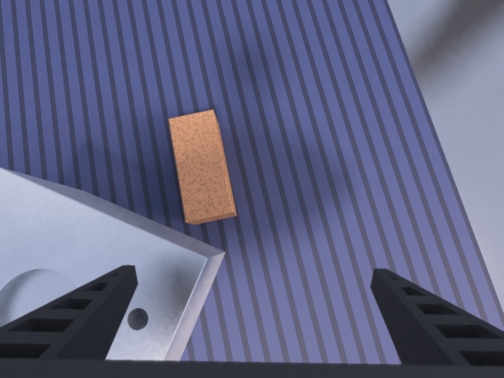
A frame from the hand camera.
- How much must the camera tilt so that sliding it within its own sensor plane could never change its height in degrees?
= 10
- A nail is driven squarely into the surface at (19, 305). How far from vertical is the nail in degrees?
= 0
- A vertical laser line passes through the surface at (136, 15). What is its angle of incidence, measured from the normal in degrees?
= 0
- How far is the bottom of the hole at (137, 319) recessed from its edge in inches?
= 0.5
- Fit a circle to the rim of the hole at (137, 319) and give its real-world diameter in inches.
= 0.3
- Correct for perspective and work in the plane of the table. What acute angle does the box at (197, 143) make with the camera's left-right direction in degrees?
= 78
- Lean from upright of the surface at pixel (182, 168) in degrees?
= 90
